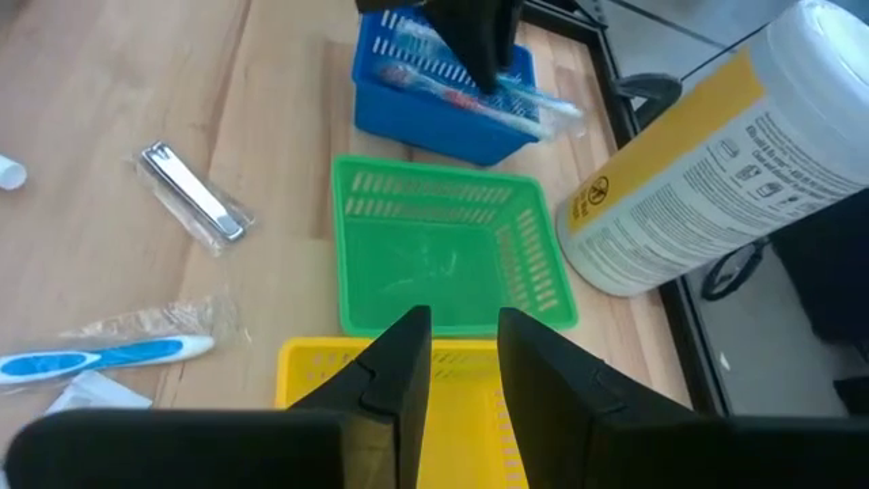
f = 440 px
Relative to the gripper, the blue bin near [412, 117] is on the left.
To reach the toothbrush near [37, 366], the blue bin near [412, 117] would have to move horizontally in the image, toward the left.
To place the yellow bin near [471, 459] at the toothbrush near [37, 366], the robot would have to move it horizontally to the left in the image.
